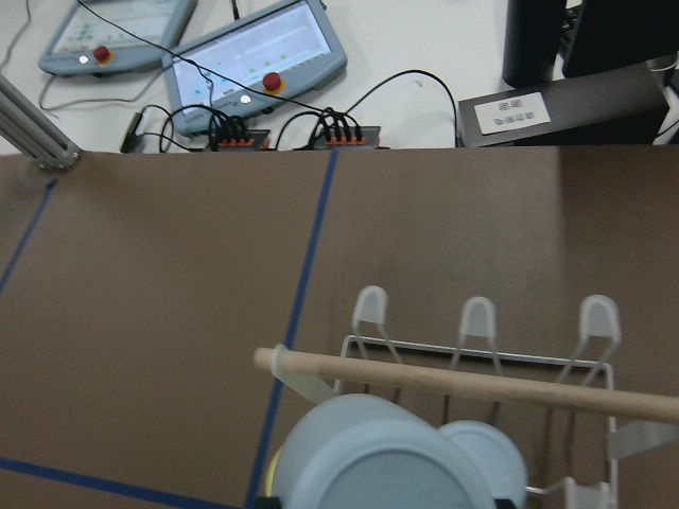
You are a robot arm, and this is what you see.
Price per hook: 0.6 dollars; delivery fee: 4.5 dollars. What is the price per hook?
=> 0.6 dollars
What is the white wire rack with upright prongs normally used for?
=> holding or drying items such as cups
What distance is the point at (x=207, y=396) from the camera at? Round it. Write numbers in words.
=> Forty-nine centimetres
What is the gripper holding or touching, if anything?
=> It can't be made out clearly, but a rounded, pale grey-white object is right in front of the camera at the bottom edge.
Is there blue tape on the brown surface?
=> Yes, there are strips of blue tape on the brown surface.
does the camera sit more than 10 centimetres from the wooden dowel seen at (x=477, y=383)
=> Yes
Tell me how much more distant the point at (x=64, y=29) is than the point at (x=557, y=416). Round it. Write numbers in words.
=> Sixty-one centimetres
